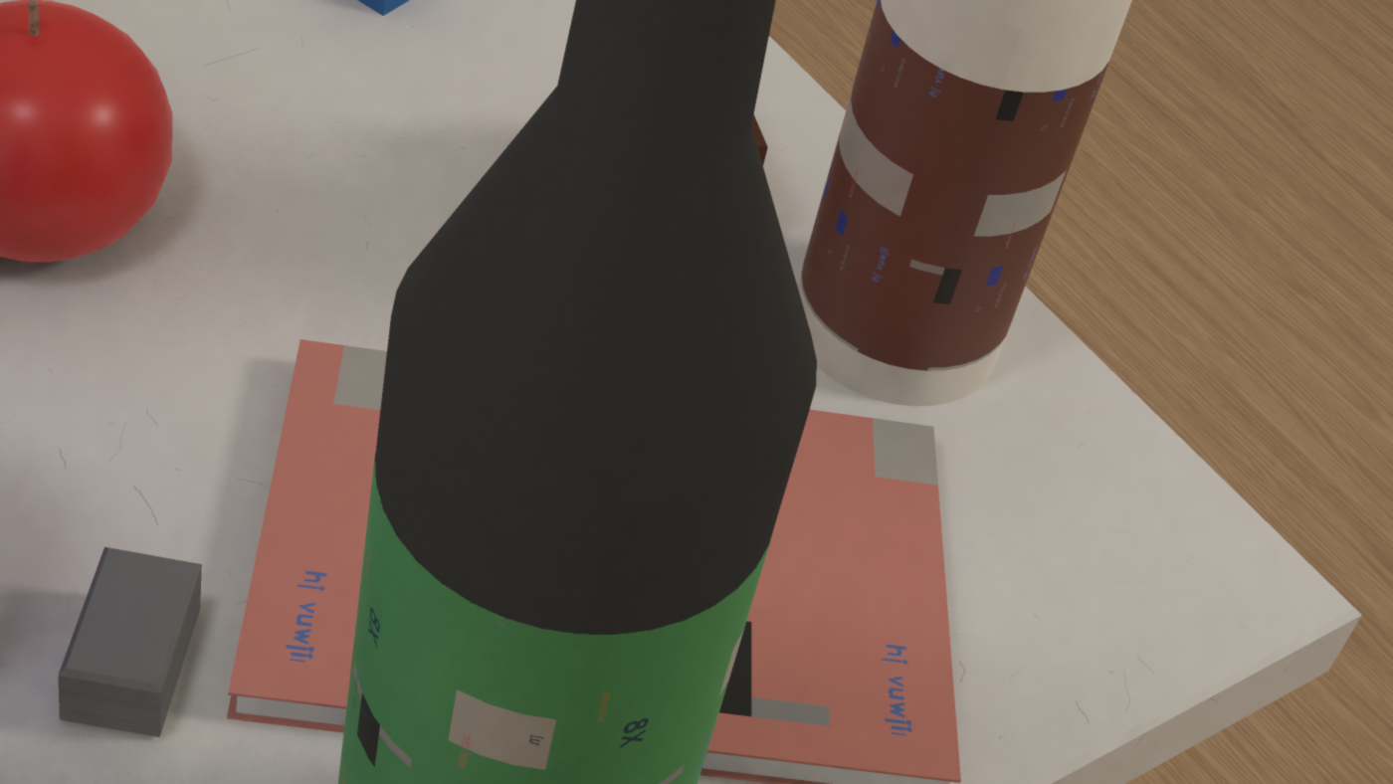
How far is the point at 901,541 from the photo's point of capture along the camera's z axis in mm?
624

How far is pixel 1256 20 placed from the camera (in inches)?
87.60

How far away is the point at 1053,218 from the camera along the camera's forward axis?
6.407 ft

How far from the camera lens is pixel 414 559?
0.409 m

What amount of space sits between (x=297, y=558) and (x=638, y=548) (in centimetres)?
21.6

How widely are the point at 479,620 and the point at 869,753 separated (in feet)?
0.627

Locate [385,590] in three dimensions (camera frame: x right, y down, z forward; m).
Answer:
(-0.058, 0.037, 0.425)

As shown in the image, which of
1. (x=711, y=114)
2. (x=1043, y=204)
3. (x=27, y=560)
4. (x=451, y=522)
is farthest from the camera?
(x=1043, y=204)

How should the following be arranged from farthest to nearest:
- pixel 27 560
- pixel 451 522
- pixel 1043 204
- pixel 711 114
pixel 1043 204 > pixel 27 560 > pixel 451 522 > pixel 711 114

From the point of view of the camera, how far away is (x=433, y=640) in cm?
41.7

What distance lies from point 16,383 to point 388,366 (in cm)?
25.8

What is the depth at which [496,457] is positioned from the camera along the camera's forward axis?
0.378 m

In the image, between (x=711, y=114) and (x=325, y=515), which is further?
(x=325, y=515)

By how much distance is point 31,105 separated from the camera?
60.9 centimetres

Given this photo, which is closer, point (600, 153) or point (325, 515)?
point (600, 153)

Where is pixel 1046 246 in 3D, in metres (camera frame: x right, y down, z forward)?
(0.294, -0.122, 1.925)

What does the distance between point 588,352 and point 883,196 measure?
0.275 metres

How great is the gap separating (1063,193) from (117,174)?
4.727ft

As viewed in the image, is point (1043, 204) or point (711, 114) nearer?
point (711, 114)

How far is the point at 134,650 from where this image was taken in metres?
0.543

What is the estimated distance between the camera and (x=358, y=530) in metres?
0.593

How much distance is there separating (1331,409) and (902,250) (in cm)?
128.8

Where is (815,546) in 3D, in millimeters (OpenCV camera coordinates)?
(32, 42, 617)
